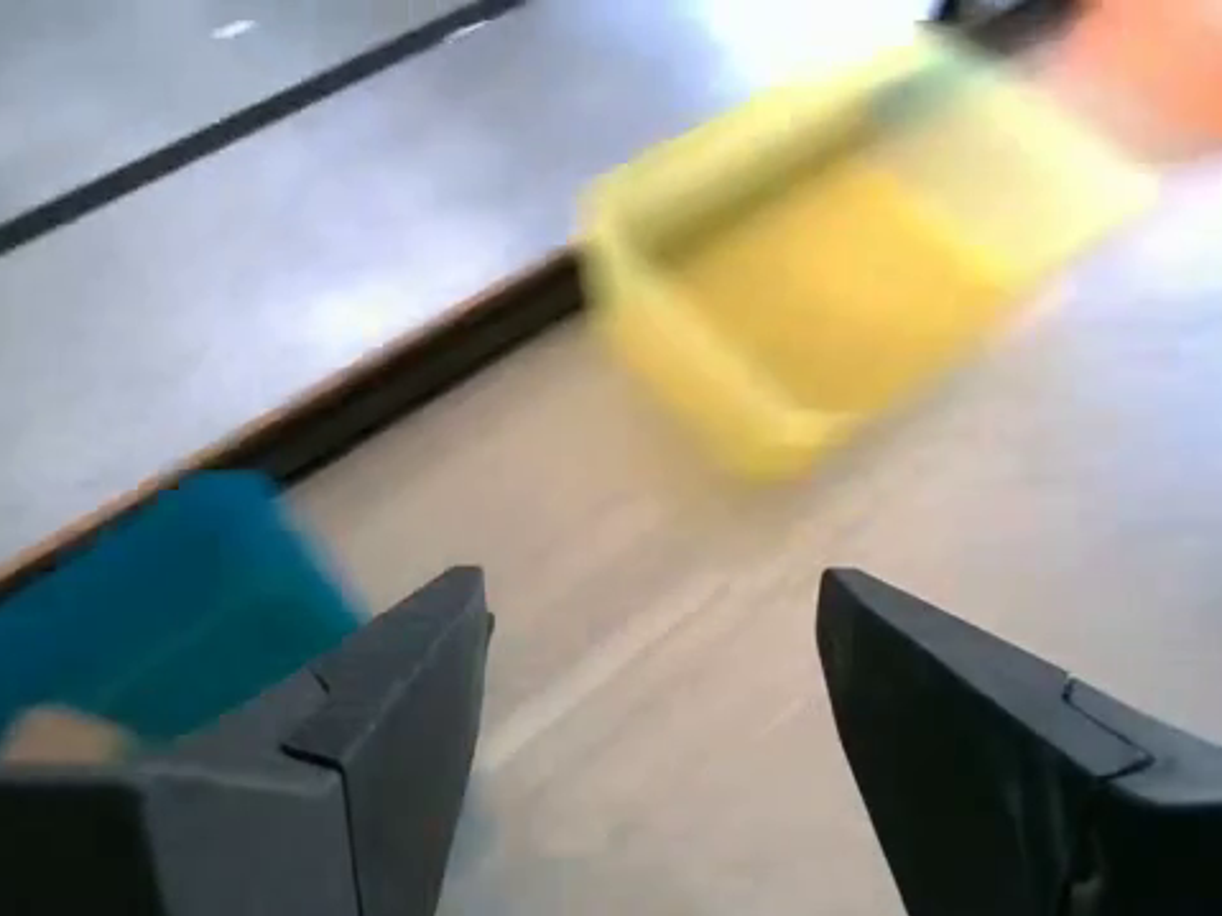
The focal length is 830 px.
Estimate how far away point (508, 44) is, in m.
1.58
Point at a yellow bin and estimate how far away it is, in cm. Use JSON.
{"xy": [820, 241], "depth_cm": 37.1}
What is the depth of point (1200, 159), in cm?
40.2
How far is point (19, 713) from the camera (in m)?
0.25
